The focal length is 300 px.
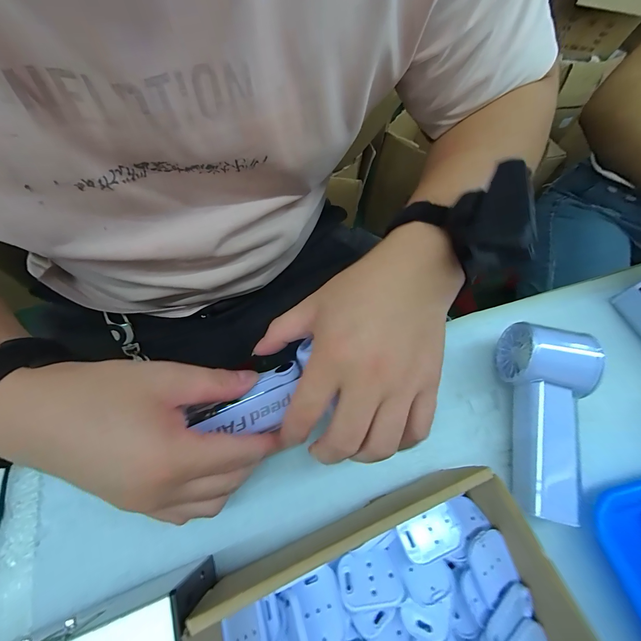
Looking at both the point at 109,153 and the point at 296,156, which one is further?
the point at 296,156

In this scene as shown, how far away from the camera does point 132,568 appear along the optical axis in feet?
0.67

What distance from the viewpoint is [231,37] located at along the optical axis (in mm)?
152

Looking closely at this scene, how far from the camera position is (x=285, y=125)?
0.20 m

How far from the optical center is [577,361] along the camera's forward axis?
23.0 centimetres

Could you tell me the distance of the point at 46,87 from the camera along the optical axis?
15.0 centimetres

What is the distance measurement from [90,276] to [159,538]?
0.23 metres

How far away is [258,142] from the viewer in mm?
199

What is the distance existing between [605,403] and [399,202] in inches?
36.69

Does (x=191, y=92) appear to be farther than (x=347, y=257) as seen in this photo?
No

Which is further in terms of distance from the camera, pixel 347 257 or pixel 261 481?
pixel 347 257

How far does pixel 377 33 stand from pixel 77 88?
0.547ft

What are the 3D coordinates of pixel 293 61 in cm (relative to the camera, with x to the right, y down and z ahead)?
(-1.6, -14.9, 17.1)

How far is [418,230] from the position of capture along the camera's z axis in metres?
0.20

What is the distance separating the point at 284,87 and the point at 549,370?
0.28 meters

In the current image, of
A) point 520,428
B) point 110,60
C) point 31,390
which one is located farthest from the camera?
point 520,428

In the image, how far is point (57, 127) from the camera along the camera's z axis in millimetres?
162

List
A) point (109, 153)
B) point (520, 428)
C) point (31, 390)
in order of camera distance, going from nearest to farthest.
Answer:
point (31, 390)
point (109, 153)
point (520, 428)

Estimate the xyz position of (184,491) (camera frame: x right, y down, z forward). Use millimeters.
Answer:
(-79, 99, 172)

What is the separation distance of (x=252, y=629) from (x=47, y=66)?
31.5 cm

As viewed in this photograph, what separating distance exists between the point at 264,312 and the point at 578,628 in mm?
333

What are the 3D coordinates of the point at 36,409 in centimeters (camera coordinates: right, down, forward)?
(-15.1, 4.7, 15.8)

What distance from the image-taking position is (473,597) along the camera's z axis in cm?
17.7
